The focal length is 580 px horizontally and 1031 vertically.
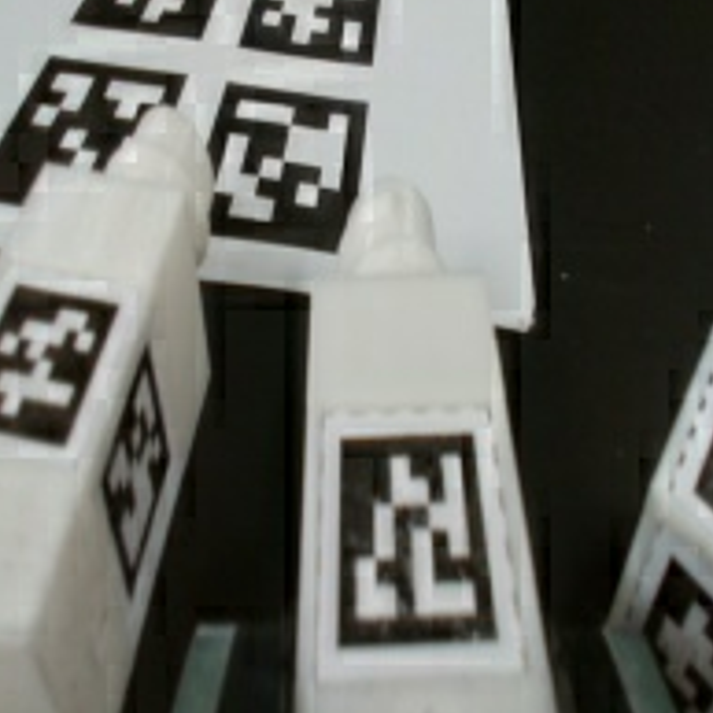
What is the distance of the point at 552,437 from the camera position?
0.136m

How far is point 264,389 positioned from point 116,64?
0.346ft

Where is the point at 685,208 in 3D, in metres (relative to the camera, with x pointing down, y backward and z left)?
(-0.025, -0.175, -0.100)

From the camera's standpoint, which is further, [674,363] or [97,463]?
[674,363]

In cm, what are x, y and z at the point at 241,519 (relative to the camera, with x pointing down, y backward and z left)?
(1.9, -12.4, 2.4)

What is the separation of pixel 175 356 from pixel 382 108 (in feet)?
0.325

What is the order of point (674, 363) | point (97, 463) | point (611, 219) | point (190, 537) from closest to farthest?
point (97, 463), point (190, 537), point (674, 363), point (611, 219)

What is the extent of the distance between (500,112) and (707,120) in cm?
7.2

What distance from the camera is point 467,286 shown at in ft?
0.311

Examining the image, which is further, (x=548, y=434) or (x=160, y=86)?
(x=160, y=86)

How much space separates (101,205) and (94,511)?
0.040 meters

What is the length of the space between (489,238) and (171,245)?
0.298ft

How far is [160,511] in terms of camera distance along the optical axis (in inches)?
4.67

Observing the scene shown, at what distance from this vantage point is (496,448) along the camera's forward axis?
0.081 m

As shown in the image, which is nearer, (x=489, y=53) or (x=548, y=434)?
(x=548, y=434)

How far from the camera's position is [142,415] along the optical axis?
10.8 centimetres

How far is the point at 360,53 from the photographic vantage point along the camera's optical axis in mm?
210

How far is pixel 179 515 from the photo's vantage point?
12.4 cm

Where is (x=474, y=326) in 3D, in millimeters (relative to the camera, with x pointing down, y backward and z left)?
(-3, -91, -19)

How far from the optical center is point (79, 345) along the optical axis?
4.04 inches

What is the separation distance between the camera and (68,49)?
0.206 meters

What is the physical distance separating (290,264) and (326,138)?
0.037 m

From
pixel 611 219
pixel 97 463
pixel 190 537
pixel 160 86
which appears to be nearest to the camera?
pixel 97 463
